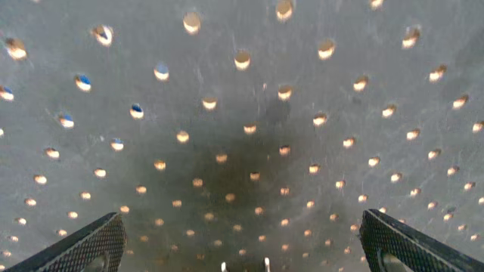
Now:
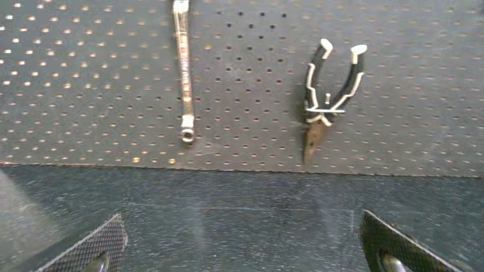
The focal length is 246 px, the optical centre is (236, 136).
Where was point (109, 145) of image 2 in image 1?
out of view
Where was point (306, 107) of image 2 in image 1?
out of view
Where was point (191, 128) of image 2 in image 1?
out of view
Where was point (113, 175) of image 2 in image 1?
out of view
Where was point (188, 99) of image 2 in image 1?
out of view
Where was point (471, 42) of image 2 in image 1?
out of view
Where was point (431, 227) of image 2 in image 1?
out of view
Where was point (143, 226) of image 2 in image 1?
out of view
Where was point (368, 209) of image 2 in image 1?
on the gripper
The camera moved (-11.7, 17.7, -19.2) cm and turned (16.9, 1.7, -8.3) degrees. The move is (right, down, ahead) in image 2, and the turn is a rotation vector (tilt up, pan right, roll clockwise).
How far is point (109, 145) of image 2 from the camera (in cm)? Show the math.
In image 1: out of view, so can't triangulate
Depth by eye ≈ 34.6 cm
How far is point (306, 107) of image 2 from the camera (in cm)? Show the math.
In image 1: out of view, so can't triangulate
Depth by eye ≈ 30.1 cm
